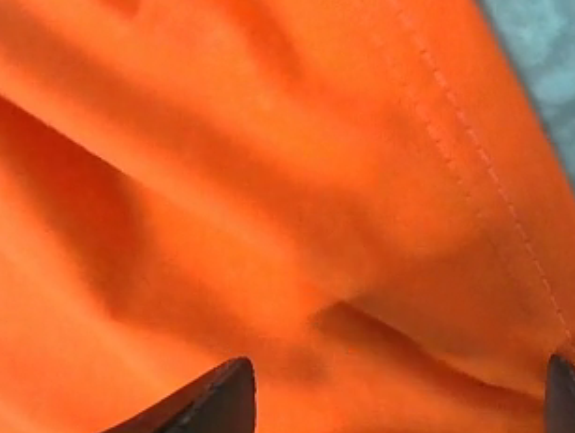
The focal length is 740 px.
Determine whether pixel (45,235) or pixel (257,14) is closer to the camera.
[A] pixel (257,14)
[B] pixel (45,235)
A
For the log: distance between pixel (45,235) and pixel (4,263)?
[A] 4.1 cm
[B] 8.1 cm
[C] 2.0 cm
[D] 1.0 cm
C
Which one is closer to the lens, pixel (4,263) or pixel (302,164), in this image?
[A] pixel (302,164)
[B] pixel (4,263)
A
closer to camera: pixel (205,165) or pixel (205,417)?
[A] pixel (205,417)
[B] pixel (205,165)
A
Let me check the distance from pixel (465,325) to pixel (205,165).
[A] 6.0 cm
[B] 13.1 cm
A
How far is it from pixel (302,164) over to pixel (205,417)?
[A] 5.2 cm
[B] 9.1 cm
A
